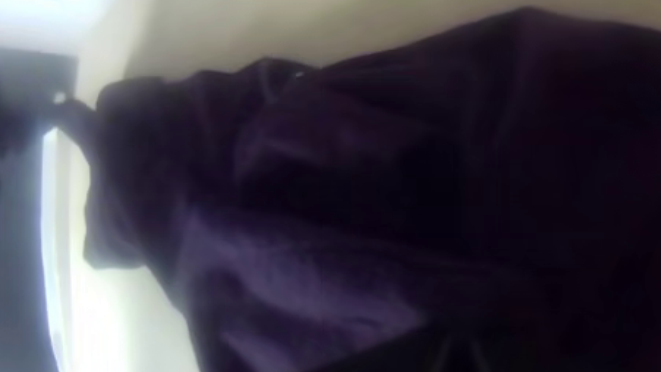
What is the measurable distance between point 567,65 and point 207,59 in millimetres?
309

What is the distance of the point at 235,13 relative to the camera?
14.22 inches

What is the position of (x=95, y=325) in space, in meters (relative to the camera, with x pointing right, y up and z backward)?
(-0.355, -0.194, -0.663)

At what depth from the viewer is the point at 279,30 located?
31.3 cm

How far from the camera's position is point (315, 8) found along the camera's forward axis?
0.286 m

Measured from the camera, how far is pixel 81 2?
1190 mm

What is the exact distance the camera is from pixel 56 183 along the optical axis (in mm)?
815

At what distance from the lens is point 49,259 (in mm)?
1121

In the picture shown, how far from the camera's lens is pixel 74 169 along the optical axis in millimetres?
777

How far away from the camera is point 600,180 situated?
13.1cm

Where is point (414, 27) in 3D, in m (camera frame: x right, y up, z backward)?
(0.037, 0.075, -0.228)

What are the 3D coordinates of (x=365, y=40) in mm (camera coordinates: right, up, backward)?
(16, 75, -252)

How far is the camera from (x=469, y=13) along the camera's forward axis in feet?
0.669

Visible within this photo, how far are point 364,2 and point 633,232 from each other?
0.186m
